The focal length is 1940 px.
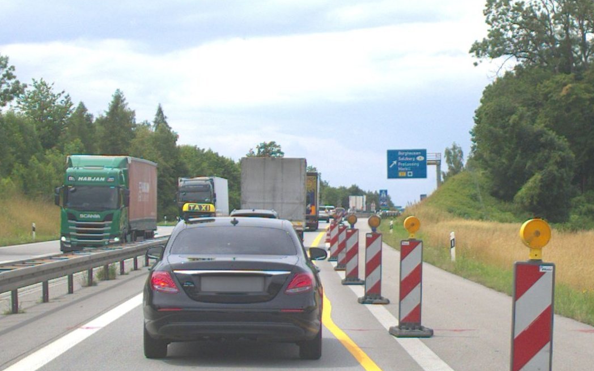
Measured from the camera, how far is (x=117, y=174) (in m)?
77.9

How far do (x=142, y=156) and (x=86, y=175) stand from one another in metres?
2.83

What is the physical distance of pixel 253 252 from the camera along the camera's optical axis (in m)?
18.3

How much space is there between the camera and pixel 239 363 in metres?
19.4

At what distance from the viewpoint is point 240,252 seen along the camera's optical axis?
60.1ft

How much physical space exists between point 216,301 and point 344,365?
185cm

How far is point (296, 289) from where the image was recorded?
18200mm

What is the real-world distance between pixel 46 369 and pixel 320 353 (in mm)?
2697

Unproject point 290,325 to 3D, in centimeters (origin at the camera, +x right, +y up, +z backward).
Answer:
(-6, -130, -1817)

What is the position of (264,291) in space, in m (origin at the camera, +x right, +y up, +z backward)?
(-0.31, -1.01, -18.47)

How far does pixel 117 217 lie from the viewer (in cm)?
7779

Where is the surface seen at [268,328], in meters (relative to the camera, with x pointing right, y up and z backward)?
(-0.27, -1.33, -18.23)

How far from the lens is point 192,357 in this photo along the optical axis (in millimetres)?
20181

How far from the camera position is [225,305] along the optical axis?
1821 centimetres

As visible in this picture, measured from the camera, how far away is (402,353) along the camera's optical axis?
21177 mm
